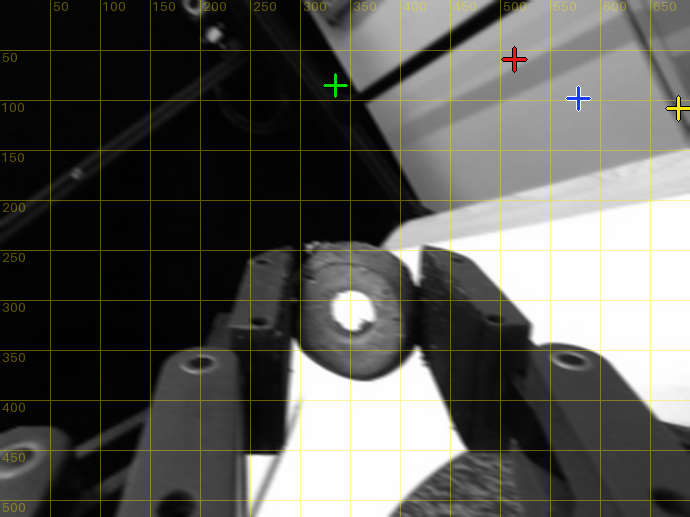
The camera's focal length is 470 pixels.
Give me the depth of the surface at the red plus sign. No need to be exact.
About 1.4 m

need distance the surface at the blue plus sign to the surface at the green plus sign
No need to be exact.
About 0.7 m

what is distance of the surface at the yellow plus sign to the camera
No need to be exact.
About 1.3 m

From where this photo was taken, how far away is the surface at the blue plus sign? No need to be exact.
About 1.4 m

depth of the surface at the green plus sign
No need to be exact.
About 1.4 m

